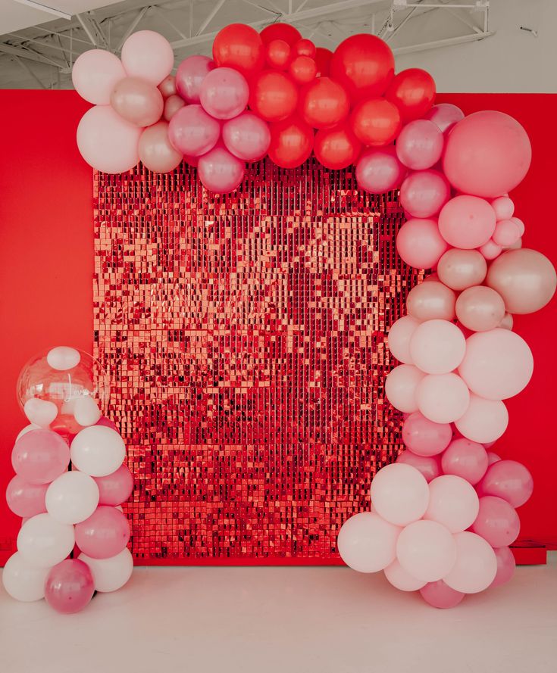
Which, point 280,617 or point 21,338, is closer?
point 280,617

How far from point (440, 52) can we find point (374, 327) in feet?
16.5

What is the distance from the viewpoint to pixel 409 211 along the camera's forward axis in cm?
276

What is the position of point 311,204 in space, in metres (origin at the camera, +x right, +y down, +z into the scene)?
(0.17, -0.70, 3.14)

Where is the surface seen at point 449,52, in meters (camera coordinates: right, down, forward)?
(1.95, -3.23, 6.73)

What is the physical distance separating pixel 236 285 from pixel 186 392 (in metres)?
0.63

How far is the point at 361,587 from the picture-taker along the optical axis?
2.89 m

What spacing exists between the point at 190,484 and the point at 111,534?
644mm

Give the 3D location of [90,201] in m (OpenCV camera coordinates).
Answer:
(-1.01, -0.72, 3.17)

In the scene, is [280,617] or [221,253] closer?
[280,617]

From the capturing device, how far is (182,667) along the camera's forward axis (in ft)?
7.11

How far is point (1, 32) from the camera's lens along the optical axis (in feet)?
12.8

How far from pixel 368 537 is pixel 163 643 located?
0.94 m

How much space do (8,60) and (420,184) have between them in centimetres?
776

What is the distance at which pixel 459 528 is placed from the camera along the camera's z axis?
258 centimetres

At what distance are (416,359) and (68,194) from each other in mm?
2015

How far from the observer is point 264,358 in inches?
124

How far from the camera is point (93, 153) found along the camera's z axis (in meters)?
2.78

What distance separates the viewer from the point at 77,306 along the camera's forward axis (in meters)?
3.17

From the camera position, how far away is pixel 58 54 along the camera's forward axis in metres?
8.07

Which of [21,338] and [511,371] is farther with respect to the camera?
[21,338]
